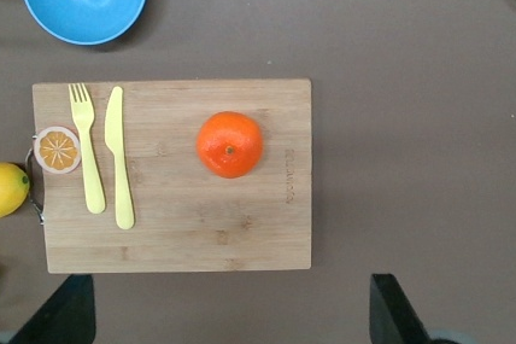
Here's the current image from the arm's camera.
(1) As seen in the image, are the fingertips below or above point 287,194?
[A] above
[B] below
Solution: B
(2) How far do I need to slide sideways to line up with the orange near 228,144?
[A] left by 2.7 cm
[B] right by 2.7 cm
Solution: A
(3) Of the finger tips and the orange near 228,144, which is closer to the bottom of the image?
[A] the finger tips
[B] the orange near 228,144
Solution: A
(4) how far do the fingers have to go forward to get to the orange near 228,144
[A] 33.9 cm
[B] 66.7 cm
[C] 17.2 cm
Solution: A
